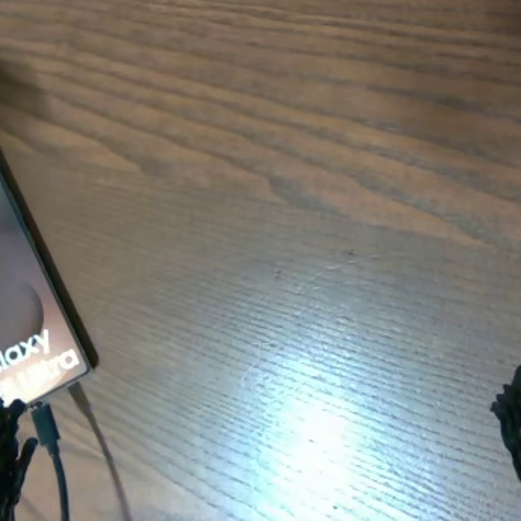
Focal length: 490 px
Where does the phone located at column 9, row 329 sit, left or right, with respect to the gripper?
left
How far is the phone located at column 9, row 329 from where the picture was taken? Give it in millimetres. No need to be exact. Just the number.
313
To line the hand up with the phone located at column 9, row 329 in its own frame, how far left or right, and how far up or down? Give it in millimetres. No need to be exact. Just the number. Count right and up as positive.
(-150, -107)
